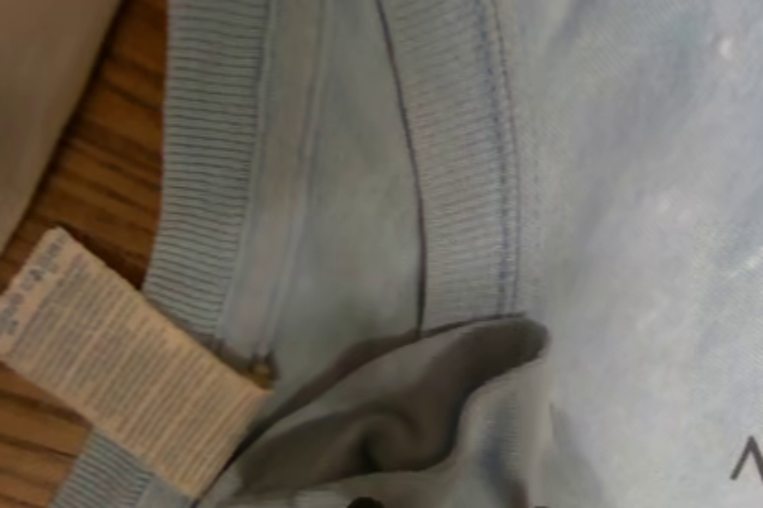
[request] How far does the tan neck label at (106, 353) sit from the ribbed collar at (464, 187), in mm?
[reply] Just about 72 millimetres.
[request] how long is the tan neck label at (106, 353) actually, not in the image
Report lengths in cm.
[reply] It's 4.8 centimetres long.
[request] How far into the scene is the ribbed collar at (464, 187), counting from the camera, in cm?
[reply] The camera is 10.8 centimetres from the ribbed collar at (464, 187).
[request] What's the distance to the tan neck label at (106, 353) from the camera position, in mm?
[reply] 109 millimetres.
